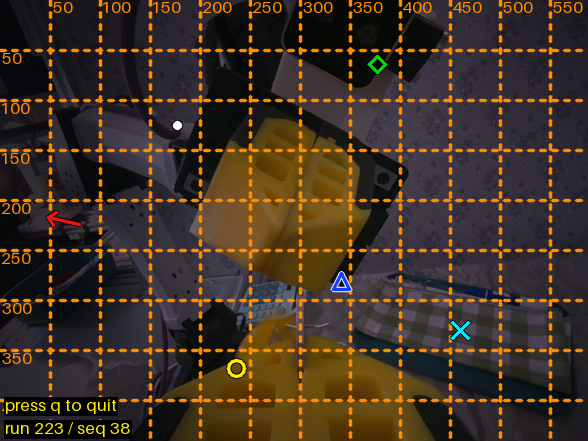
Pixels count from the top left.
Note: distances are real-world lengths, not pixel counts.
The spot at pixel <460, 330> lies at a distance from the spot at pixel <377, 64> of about 55 centimetres.
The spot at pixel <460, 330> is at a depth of 58 centimetres.
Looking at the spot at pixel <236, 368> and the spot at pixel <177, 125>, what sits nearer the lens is the spot at pixel <236, 368>.
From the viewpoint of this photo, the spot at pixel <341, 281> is 18 centimetres away.
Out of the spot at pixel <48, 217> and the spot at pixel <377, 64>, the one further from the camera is the spot at pixel <48, 217>.
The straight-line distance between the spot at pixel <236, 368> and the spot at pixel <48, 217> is 145 centimetres.
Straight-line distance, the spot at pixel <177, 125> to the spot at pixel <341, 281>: 24 centimetres.
